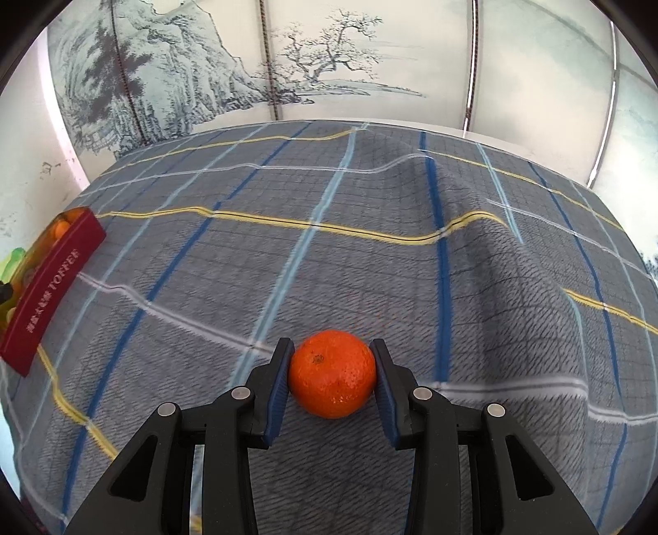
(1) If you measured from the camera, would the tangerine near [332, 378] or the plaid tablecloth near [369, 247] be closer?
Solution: The tangerine, I think.
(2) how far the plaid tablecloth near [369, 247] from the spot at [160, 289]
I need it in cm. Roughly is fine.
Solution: It's about 17 centimeters.
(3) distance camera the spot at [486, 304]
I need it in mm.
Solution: It's roughly 121 millimeters from the lens.
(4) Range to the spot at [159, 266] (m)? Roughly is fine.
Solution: Somewhere near 0.18 meters.
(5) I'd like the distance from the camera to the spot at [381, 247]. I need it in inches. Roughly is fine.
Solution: The depth is 7 inches.
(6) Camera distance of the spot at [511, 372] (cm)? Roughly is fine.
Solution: The spot at [511, 372] sits about 9 centimeters away.
